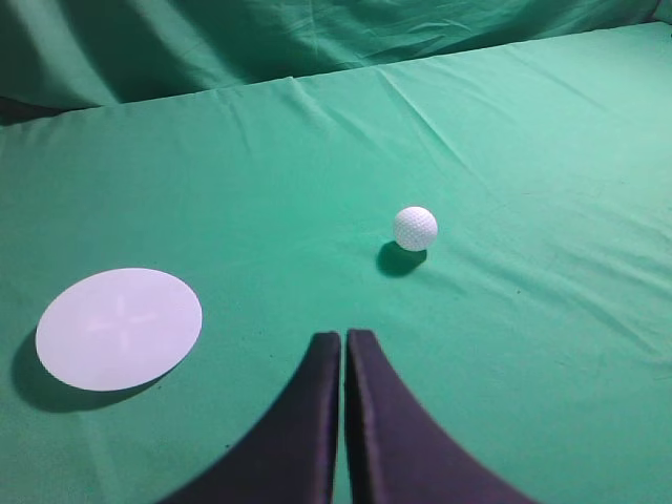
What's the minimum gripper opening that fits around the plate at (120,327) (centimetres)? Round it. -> Approximately 12 cm
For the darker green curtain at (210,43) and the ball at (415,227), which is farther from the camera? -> The darker green curtain
